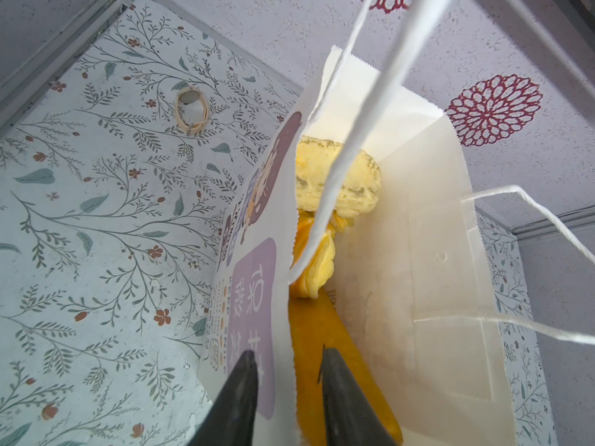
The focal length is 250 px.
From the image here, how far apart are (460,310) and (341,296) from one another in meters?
0.110

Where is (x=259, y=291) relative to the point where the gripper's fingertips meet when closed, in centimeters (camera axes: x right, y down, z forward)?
(-1.6, -1.9, 2.7)

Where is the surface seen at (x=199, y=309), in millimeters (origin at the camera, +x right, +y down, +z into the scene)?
(-128, 104, 322)

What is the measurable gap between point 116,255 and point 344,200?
27.5 cm

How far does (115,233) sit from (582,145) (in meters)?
0.896

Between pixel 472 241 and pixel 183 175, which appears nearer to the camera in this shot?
pixel 472 241

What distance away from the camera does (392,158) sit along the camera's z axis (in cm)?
23.6

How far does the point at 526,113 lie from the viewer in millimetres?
524

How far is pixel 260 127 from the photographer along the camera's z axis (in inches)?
18.02

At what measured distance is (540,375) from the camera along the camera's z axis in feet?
2.057

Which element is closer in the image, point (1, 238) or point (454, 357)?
point (454, 357)

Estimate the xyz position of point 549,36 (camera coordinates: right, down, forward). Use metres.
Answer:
(0.410, -0.284, 0.413)

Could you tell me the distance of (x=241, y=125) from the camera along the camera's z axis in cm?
44.0

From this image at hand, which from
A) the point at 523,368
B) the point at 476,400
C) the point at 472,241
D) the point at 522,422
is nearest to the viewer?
the point at 476,400

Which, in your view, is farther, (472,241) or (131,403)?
(131,403)

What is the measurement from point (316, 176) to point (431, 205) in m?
0.094

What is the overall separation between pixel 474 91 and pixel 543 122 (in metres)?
0.168

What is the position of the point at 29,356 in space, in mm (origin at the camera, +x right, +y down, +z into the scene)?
(-262, 123, 240)

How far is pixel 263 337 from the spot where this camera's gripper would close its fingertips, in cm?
1.8

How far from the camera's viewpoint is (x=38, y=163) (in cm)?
28.8

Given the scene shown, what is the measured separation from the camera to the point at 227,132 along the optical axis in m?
0.422

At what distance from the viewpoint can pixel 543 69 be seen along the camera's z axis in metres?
0.452

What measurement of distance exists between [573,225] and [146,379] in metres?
1.059

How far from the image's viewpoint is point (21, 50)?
1.106 feet

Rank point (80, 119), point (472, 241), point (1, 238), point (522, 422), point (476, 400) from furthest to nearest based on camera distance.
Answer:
point (522, 422) > point (80, 119) > point (1, 238) > point (472, 241) > point (476, 400)

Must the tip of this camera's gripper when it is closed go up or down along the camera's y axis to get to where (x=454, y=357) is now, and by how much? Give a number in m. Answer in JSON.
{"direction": "down", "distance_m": 0.026}

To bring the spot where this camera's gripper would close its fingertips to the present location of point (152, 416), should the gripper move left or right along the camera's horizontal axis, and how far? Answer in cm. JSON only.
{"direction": "left", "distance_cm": 15.4}
